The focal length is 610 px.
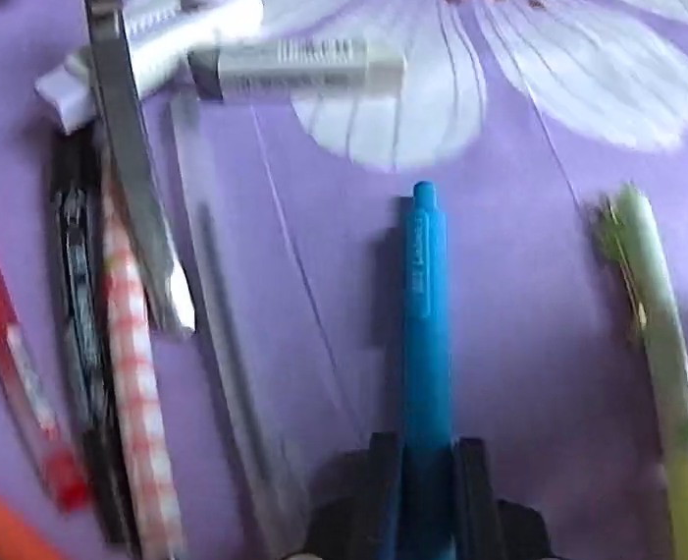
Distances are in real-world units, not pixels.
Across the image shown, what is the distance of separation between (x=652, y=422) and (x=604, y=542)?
33mm

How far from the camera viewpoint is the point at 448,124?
173 millimetres

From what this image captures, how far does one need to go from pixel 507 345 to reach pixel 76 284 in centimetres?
10.7

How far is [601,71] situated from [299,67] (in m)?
0.104

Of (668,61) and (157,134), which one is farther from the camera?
(668,61)

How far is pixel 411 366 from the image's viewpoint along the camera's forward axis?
13.0cm

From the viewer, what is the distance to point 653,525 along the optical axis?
0.117 m

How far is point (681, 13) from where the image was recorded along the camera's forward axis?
0.209 metres

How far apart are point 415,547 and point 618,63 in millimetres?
174

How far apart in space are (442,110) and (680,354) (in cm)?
9.9

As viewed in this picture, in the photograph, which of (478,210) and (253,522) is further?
(478,210)

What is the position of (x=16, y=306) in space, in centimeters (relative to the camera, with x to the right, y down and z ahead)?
(-8.9, 0.6, 14.6)

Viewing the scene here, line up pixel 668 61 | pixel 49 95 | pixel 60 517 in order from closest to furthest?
1. pixel 60 517
2. pixel 49 95
3. pixel 668 61

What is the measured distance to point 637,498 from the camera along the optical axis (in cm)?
12.1

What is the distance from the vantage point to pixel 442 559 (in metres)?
0.108

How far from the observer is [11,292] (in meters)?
0.148

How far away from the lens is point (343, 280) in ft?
0.487

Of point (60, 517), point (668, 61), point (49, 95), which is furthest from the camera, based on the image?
point (668, 61)

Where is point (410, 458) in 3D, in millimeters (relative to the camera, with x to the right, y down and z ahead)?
(13, 36, 119)

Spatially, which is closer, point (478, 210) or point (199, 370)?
point (199, 370)

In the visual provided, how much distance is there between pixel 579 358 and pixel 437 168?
0.214ft

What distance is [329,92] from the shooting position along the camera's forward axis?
17.8 cm

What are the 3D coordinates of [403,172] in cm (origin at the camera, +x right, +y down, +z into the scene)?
(1.6, -3.0, 16.5)
